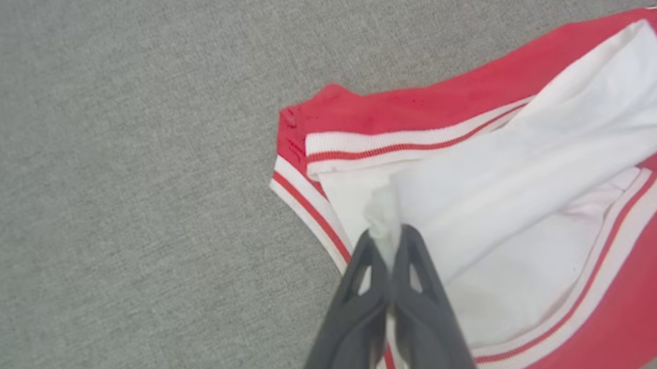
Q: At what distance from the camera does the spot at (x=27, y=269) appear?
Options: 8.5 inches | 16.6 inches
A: 8.5 inches
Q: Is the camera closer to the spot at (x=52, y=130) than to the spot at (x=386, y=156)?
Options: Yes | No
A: No
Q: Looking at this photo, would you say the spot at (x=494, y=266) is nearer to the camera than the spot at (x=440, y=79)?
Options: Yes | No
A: Yes
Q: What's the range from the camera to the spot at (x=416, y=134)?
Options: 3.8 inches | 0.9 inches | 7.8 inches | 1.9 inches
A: 7.8 inches
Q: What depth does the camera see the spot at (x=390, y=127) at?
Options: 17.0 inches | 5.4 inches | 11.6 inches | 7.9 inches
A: 7.9 inches
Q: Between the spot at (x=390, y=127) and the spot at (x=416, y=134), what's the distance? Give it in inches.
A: 0.5 inches
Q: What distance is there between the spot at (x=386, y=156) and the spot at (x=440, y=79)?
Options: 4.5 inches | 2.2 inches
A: 2.2 inches
